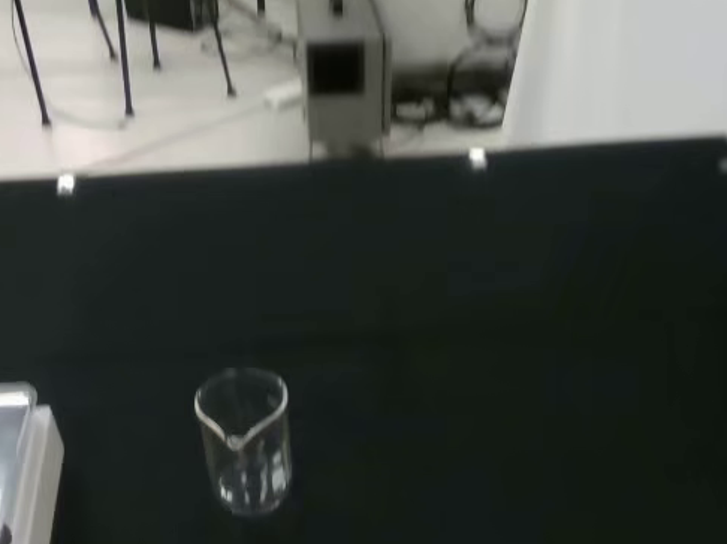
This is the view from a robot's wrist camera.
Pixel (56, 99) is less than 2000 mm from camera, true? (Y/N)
N
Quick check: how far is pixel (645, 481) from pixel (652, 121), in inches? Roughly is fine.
About 30 in, straight-line.
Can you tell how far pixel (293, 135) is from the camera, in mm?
Maybe 2404 mm.
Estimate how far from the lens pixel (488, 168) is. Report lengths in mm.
Somewhere near 1085 mm.
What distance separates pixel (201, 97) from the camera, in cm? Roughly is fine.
Close to 256 cm.
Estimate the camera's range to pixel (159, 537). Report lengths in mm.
The camera is 674 mm from pixel (159, 537).
